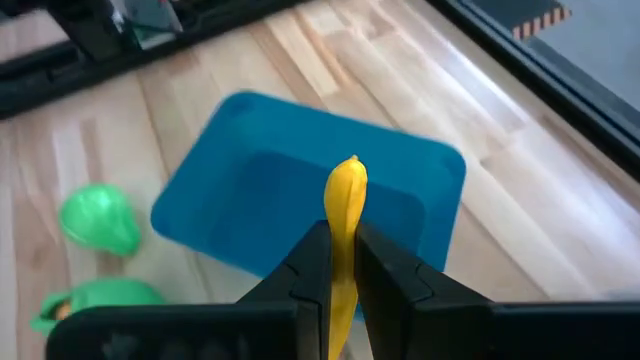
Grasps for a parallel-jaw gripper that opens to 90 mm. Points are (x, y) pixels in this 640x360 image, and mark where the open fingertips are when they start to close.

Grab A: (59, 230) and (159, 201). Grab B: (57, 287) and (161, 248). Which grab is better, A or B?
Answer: A

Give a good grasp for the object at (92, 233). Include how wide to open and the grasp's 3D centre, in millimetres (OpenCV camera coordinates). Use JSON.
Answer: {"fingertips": [[81, 262], [140, 189]], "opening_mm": 70, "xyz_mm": [-169, 36, 266]}

